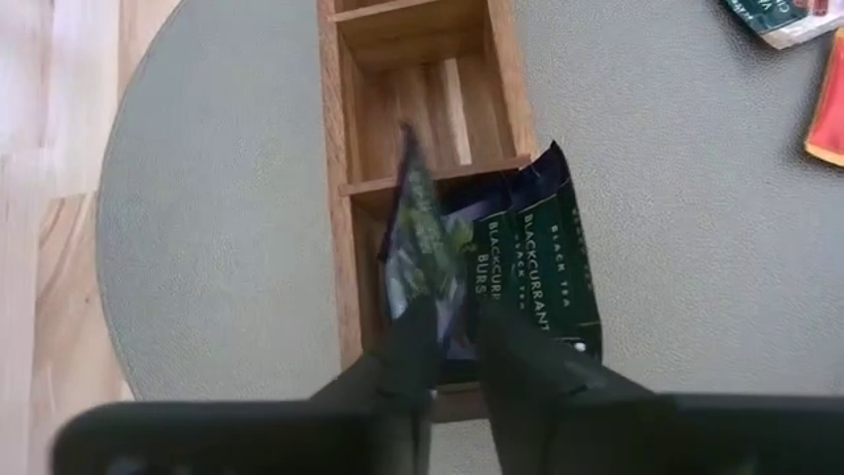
The wooden tray near (420, 54) is at a depth of 201 mm.
In the plane at right angles to the fingers, the tool must move to align with the wooden tray near (420, 54) by 10 mm left and 67 mm up.
